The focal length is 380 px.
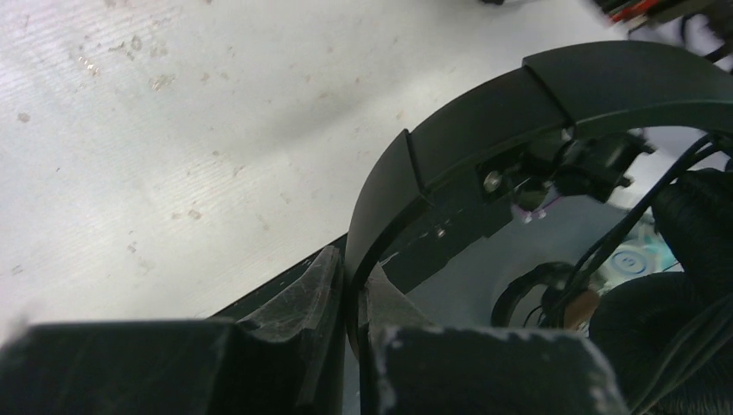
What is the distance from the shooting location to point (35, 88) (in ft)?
0.914

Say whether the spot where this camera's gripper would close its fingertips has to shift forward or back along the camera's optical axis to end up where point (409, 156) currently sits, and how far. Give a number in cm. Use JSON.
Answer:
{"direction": "back", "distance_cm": 6.3}

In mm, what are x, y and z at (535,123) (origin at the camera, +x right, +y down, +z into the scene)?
(32, -17, 70)

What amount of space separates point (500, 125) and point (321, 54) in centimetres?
33.4

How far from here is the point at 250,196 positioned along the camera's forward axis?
1.255ft

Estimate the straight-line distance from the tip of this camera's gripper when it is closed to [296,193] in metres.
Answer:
0.267

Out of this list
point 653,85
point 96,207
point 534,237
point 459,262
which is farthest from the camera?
point 534,237

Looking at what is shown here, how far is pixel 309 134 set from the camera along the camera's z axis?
0.391 meters

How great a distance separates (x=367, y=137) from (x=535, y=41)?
273 mm

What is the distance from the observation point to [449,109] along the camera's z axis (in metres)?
0.086

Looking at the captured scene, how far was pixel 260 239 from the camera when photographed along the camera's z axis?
1.320 ft

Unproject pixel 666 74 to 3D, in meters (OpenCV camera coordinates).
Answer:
(0.061, -0.028, 0.074)

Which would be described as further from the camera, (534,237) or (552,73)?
(534,237)

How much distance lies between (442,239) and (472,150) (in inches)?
18.13

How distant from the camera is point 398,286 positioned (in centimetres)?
51.5

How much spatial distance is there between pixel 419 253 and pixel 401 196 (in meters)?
0.439

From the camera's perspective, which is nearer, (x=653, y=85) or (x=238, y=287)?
(x=653, y=85)

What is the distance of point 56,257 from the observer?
0.320 metres

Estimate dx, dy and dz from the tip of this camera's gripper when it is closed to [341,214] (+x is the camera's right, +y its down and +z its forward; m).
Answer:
(-0.022, -0.014, 0.290)

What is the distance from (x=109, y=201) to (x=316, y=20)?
25.1 centimetres

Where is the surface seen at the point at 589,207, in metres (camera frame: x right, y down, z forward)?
(0.408, -0.009, 0.674)

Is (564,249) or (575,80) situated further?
(564,249)

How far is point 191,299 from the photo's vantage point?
38.8 cm

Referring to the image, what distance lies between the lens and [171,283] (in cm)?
37.3

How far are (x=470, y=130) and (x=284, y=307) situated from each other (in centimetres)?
5.7

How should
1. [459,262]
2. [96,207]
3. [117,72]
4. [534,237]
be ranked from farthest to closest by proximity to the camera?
[534,237]
[459,262]
[96,207]
[117,72]

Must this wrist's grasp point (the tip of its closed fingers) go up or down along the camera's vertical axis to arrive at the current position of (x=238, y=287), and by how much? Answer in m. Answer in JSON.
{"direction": "down", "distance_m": 0.065}
